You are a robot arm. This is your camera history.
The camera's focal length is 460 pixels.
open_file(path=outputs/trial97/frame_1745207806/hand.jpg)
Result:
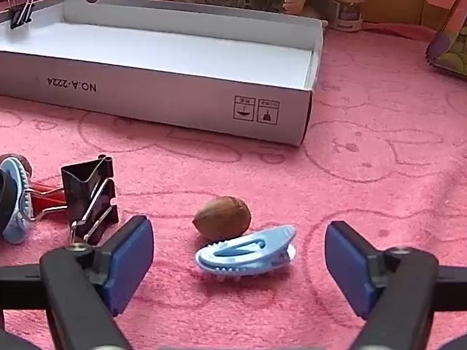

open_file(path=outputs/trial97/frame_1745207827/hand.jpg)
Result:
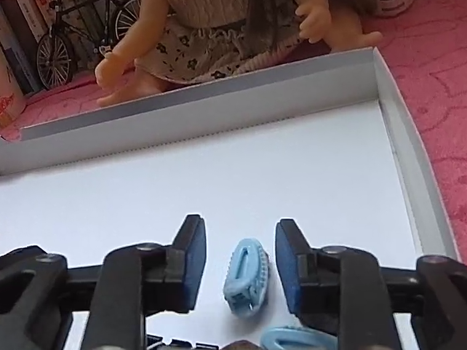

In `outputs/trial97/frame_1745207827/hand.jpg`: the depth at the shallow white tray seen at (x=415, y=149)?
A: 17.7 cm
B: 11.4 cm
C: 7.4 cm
A
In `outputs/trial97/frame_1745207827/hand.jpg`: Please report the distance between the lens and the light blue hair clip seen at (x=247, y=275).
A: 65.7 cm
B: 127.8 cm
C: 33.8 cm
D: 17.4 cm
D
